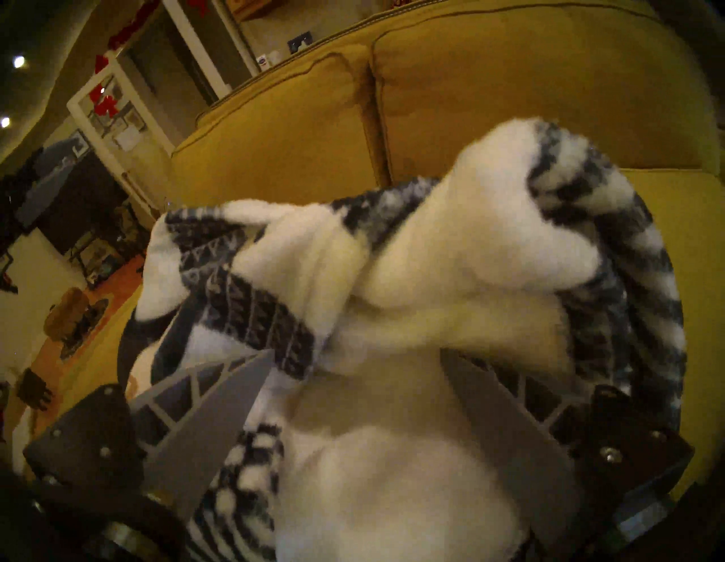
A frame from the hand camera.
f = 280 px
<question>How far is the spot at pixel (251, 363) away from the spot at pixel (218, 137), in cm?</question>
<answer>69.5 centimetres</answer>
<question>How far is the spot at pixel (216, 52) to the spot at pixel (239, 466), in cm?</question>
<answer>230.3 centimetres</answer>
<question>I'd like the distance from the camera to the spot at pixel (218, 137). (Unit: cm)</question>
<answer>61.1 centimetres</answer>
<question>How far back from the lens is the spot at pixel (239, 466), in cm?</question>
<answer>11.0 centimetres</answer>
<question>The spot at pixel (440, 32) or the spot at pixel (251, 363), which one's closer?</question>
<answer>The spot at pixel (251, 363)</answer>
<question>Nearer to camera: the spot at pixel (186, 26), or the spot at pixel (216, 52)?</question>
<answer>The spot at pixel (186, 26)</answer>
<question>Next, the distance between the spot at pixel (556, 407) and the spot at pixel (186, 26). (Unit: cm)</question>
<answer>215.7 centimetres</answer>
